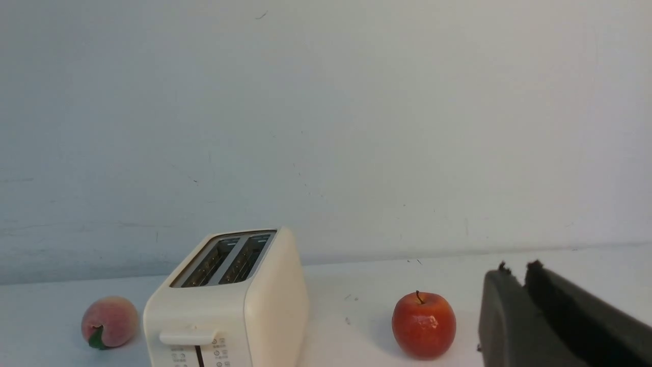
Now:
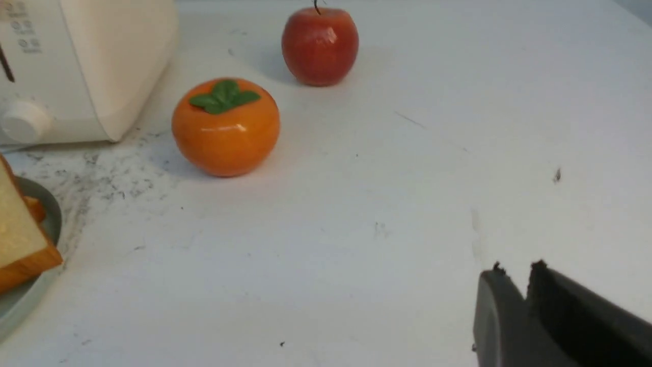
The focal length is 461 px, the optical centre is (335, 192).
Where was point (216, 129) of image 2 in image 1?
out of view
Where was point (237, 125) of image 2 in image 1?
out of view
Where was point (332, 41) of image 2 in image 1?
[434, 326]
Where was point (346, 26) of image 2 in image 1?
[445, 312]
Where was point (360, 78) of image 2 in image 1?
[460, 348]
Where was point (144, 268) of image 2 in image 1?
out of view
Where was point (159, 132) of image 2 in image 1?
out of view
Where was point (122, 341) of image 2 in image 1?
out of view
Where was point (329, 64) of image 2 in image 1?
[433, 344]
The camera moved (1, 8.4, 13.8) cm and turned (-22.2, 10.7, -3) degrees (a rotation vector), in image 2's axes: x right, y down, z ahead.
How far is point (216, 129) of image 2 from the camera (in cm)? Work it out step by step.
Same point in image 1: out of view, so can't triangulate
Estimated depth ≈ 32.8 cm
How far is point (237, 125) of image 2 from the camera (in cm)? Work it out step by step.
Same point in image 1: out of view, so can't triangulate
Estimated depth ≈ 33.1 cm
